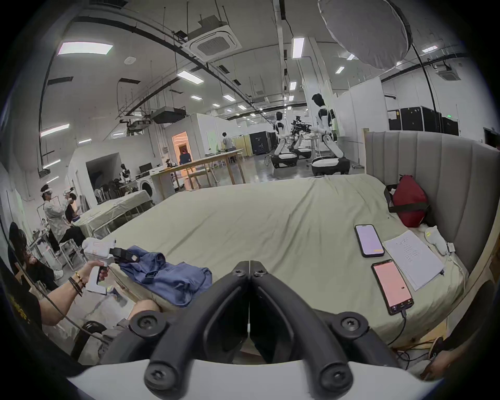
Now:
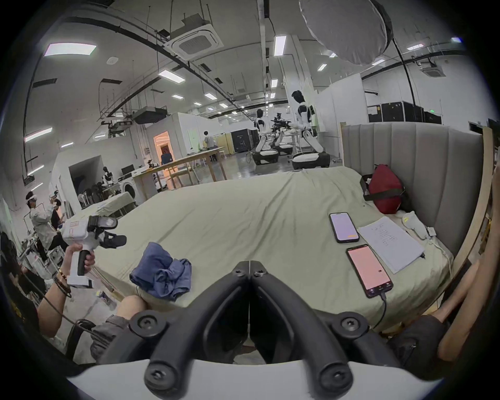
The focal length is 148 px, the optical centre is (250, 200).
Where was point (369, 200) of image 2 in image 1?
[394, 212]
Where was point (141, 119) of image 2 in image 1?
[160, 118]
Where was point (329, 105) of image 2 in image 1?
[348, 109]
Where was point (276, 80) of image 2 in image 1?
[294, 83]
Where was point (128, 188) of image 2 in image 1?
[145, 186]
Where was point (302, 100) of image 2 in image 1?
[322, 103]
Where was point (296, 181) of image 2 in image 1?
[319, 188]
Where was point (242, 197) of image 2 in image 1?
[264, 203]
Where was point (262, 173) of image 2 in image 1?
[281, 176]
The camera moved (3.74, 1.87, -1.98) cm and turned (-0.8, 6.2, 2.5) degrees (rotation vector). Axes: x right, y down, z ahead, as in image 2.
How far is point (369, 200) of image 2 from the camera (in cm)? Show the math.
Same point in image 1: (394, 212)
Lens distortion: too large to triangulate
Depth ≈ 52.0 cm
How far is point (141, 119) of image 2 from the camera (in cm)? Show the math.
Same point in image 1: (160, 118)
Lens distortion: too large to triangulate
Depth ≈ 500.9 cm
